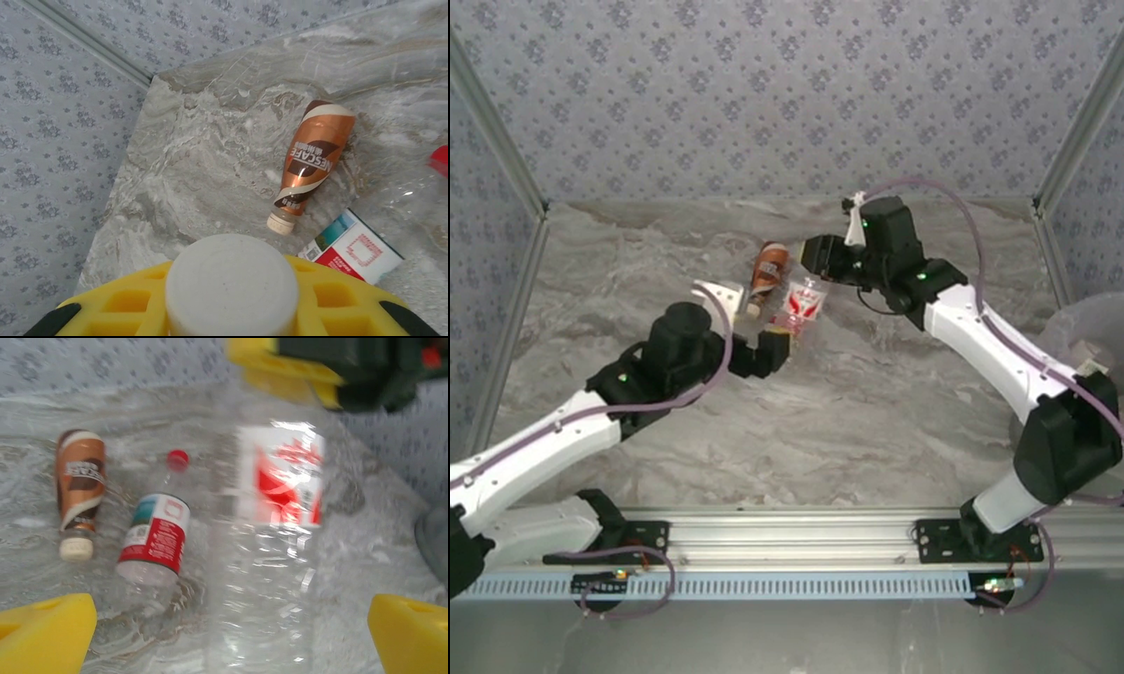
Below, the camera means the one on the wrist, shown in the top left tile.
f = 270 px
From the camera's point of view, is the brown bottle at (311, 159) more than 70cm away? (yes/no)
No.
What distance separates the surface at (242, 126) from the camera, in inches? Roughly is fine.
The depth is 18in.
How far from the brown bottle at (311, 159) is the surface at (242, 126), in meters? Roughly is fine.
Close to 0.18m.
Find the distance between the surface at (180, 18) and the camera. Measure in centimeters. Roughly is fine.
53cm.
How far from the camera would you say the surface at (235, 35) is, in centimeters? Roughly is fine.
About 54cm.
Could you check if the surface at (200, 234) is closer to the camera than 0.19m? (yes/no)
No.
